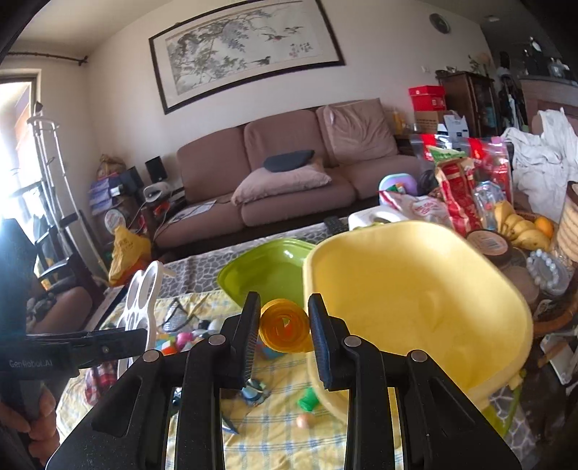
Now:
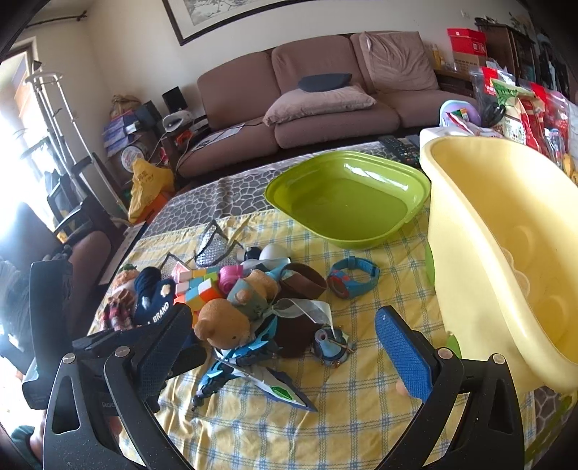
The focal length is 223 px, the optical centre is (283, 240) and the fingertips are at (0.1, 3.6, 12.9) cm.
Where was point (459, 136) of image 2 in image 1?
[355, 230]
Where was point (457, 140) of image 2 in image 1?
[348, 237]
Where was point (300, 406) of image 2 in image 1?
[228, 430]
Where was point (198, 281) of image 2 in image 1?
[162, 341]
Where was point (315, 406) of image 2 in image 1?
[238, 431]
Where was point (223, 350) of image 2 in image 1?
[176, 388]
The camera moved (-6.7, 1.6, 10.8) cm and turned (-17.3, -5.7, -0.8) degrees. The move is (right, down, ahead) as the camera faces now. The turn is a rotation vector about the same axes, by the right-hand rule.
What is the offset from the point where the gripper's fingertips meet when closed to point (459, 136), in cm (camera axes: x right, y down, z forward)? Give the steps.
In image 1: (355, 230)
Lens distortion: too large to triangulate
Depth ≈ 16.8 cm
Right of the camera ≈ 19.5 cm
Down from the camera ≈ -11.4 cm
Offset = (right, down, depth) - fingertips = (19.5, -11.4, 16.8) - (0.1, 3.6, 12.9) = (19.4, -15.0, 3.9) cm
Is that point where the fingertips would close? no
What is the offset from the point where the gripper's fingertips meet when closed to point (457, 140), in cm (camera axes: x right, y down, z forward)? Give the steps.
In image 1: (348, 237)
Lens distortion: too large to triangulate
Depth ≈ 16.9 cm
Right of the camera ≈ 18.9 cm
Down from the camera ≈ -10.8 cm
Offset = (right, down, depth) - fingertips = (18.9, -10.8, 16.9) - (0.1, 3.6, 12.9) = (18.8, -14.4, 4.0) cm
Is that point where the fingertips would close? no
